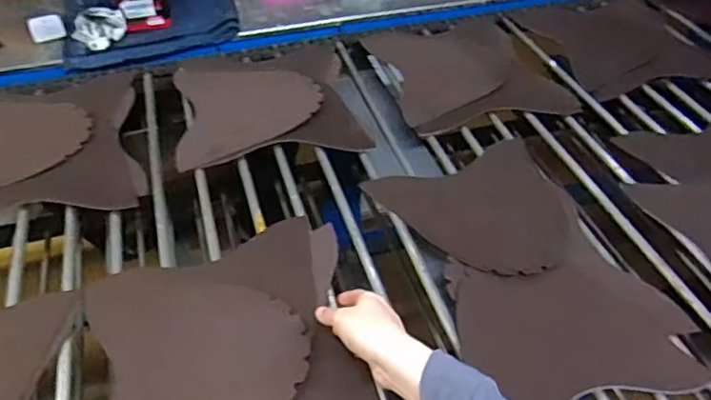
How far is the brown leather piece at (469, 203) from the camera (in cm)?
77.0
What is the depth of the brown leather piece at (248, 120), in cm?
94.2
